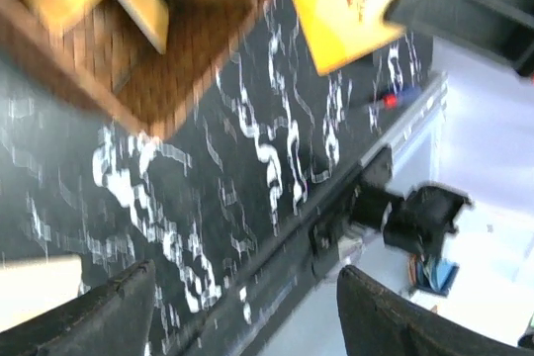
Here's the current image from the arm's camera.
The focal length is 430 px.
How far forward along the gripper's axis does the woven basket seen at <102, 68> sit relative to the gripper's fingertips?
(A) 17cm
(B) 49cm
(C) 29cm
(A)
Should the hand be moved left or right to match up with the woven basket seen at <102, 68>?
(A) right
(B) left
(B)
